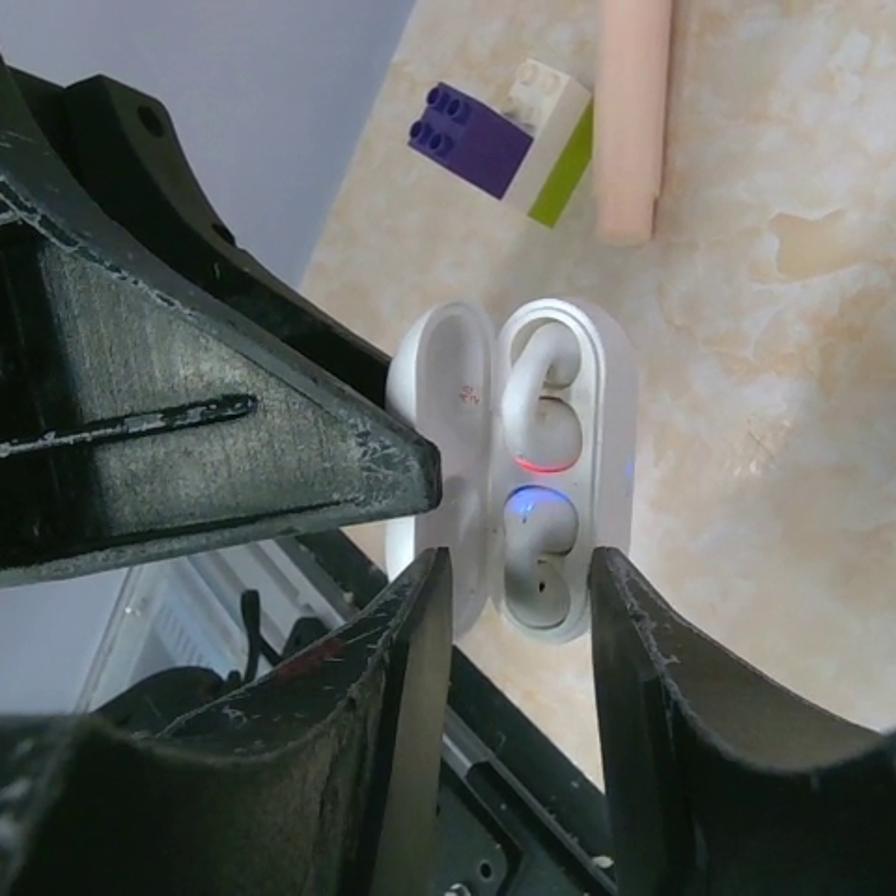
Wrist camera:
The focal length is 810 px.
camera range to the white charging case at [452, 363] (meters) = 0.147
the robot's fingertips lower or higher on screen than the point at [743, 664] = higher
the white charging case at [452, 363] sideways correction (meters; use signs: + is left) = +0.012
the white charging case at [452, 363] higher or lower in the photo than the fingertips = higher
